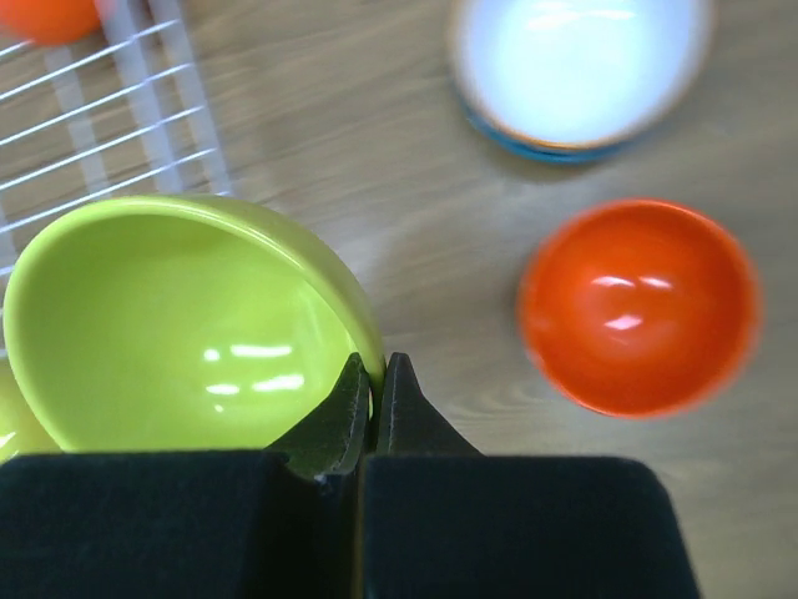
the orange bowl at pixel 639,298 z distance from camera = 10.6 in
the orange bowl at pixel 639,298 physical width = 4.1 in
